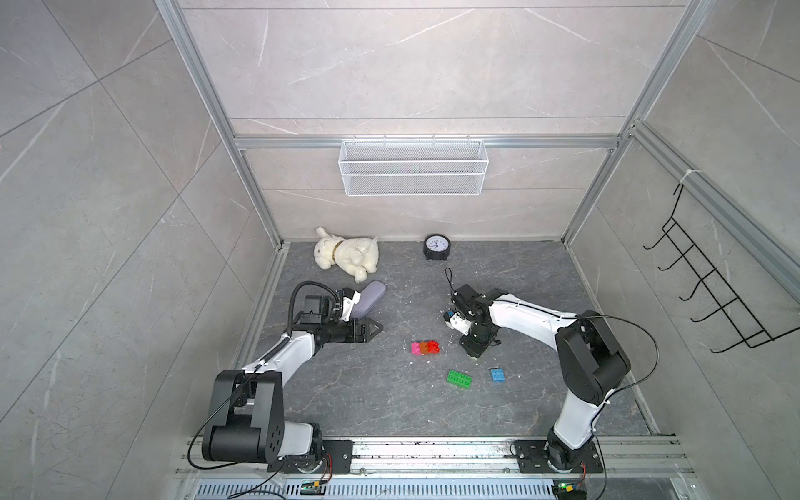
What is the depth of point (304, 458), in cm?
69.0
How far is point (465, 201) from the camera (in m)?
1.12
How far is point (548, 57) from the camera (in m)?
0.78
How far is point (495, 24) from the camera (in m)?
0.72
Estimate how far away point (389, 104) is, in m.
0.86
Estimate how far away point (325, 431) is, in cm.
79.1
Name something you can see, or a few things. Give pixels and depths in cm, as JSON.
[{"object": "red lego brick", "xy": [433, 347], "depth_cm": 90.8}, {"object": "pink lego brick", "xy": [415, 348], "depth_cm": 90.3}, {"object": "aluminium mounting rail", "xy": [386, 468], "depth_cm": 74.4}, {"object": "purple glasses case", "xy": [371, 292], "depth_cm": 103.7}, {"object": "black round clock", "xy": [437, 246], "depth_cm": 117.4}, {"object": "cream plush dog toy", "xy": [357, 256], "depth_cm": 103.2}]
